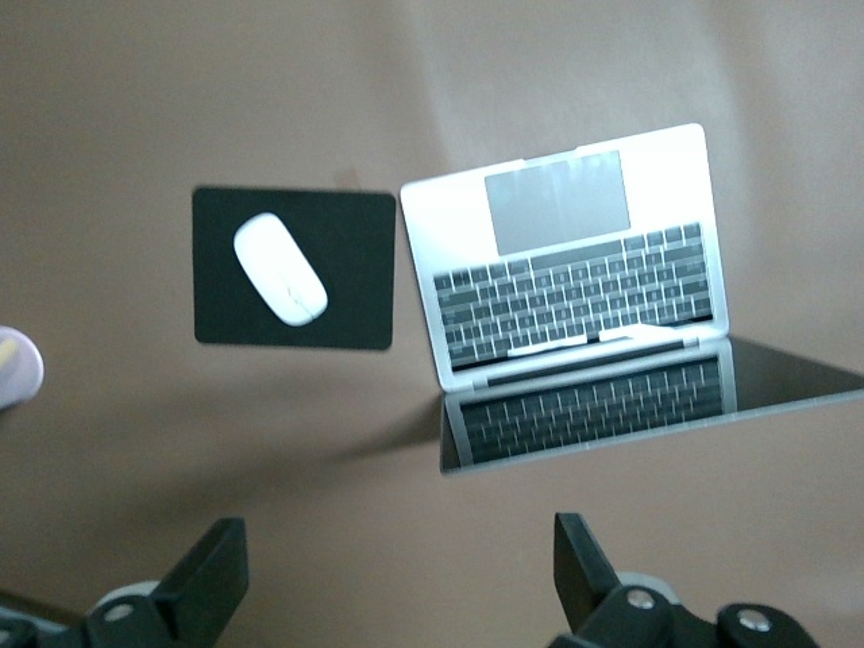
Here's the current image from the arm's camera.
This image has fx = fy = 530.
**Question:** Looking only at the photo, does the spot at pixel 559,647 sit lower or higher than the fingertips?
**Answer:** lower

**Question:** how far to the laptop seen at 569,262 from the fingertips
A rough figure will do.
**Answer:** roughly 16 inches

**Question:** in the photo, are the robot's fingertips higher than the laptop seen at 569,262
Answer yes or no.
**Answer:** no

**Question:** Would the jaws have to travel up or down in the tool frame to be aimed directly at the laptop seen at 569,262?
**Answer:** up

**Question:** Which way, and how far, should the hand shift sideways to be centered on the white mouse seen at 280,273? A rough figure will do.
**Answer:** 6 inches to the left

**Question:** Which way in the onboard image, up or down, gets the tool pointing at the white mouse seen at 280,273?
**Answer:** up

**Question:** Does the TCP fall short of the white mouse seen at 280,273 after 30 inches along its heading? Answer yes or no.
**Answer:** no

